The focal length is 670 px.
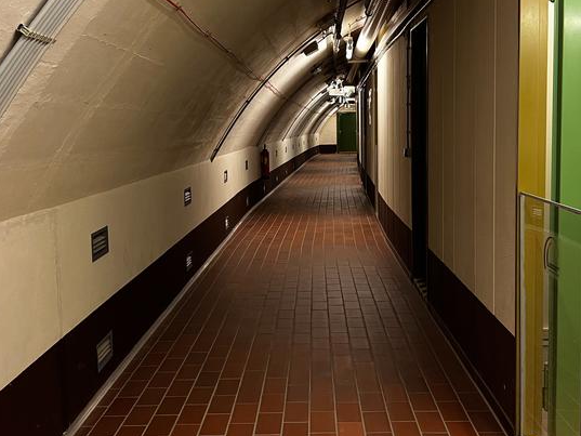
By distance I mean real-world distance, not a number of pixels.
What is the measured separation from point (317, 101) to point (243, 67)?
15125 millimetres

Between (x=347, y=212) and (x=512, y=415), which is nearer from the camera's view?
(x=512, y=415)

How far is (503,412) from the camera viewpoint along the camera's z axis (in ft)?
12.1

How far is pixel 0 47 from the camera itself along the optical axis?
213 cm

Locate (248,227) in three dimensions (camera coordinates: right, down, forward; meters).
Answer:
(-0.69, 0.16, 11.11)

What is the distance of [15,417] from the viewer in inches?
121

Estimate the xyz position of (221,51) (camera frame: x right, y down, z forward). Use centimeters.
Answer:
(-54, -129, 517)

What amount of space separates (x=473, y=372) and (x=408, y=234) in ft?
10.1

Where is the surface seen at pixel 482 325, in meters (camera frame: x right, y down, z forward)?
(1.19, 0.66, 4.14)

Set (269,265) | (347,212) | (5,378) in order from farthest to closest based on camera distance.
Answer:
(347,212)
(269,265)
(5,378)

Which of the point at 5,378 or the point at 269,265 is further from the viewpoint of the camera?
the point at 269,265

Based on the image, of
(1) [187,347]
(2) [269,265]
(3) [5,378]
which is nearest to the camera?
(3) [5,378]

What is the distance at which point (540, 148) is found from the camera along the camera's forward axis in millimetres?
3347

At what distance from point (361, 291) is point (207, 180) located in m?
2.55

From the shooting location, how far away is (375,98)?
12.1 m

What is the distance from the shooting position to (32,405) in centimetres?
325

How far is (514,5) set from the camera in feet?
10.8

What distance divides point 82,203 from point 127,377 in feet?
4.34

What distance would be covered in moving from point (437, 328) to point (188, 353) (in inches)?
78.9

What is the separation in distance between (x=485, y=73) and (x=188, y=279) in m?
4.26

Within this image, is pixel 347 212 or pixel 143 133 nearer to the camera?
pixel 143 133

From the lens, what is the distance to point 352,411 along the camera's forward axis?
3.97 metres

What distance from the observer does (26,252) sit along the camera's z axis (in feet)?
10.5
